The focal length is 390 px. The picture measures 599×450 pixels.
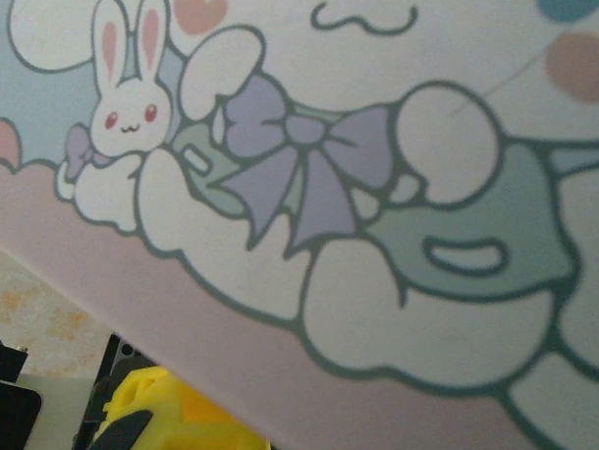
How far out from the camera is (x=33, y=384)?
0.560 ft

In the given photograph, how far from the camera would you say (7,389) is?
161 millimetres

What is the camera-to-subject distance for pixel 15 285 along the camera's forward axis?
1.876 feet

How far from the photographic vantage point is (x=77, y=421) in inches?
6.94

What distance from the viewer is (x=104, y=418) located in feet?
0.54

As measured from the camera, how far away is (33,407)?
16.6cm

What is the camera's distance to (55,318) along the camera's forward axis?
0.61m

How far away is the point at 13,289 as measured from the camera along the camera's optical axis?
571 millimetres

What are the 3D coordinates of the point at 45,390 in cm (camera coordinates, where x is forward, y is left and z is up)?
(17.3, 11.4, -7.4)

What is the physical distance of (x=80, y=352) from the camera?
639 millimetres

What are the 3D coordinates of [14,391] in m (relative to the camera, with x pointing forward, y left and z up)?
(0.162, 0.121, -0.070)
